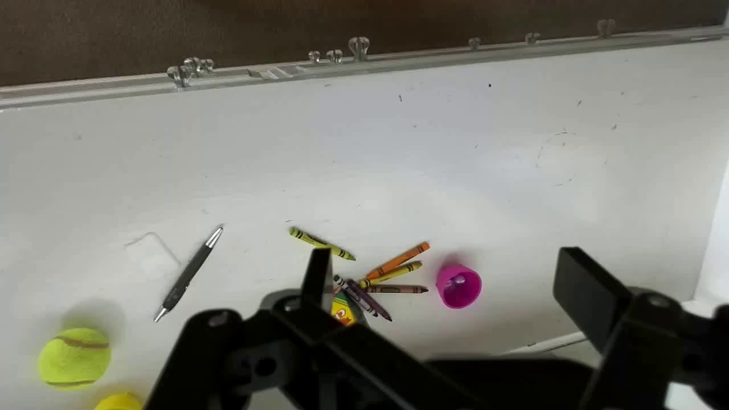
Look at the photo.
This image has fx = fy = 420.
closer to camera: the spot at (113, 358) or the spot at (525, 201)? spot at (113, 358)
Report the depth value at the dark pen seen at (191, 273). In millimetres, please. 475
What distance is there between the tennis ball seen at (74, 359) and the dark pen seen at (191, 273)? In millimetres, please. 134
